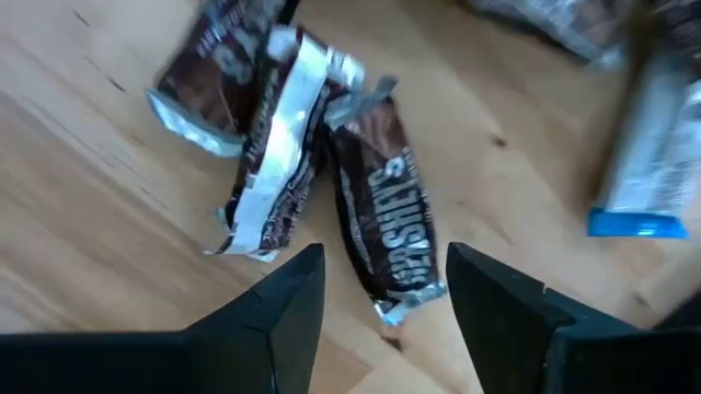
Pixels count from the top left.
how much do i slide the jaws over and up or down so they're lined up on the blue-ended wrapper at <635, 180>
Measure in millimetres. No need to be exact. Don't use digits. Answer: right by eighty-eight millimetres; up by seventeen millimetres
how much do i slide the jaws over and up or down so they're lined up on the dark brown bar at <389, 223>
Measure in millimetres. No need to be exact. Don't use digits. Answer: left by zero millimetres; up by seven millimetres
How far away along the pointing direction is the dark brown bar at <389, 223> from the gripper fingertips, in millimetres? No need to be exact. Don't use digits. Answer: nine millimetres
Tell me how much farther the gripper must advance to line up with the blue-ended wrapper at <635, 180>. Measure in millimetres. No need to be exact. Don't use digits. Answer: twenty-four millimetres
